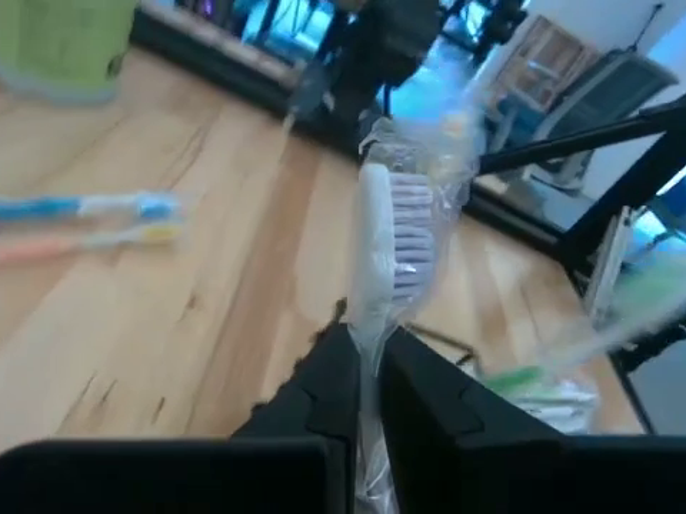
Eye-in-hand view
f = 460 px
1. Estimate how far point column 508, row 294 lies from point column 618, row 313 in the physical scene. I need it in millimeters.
distance from point column 618, row 313 to point column 508, row 294 is roughly 353mm
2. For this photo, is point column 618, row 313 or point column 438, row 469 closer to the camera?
Of point column 618, row 313 and point column 438, row 469, the one in front from the camera's view is point column 438, row 469.
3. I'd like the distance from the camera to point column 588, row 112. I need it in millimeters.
In camera coordinates, point column 588, row 112 has a depth of 2183mm.
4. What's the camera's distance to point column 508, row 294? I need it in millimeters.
The scene depth at point column 508, row 294 is 506mm.
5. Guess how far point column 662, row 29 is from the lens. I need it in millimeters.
Point column 662, row 29 sits 3787mm from the camera.
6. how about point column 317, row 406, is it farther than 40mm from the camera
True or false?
True.
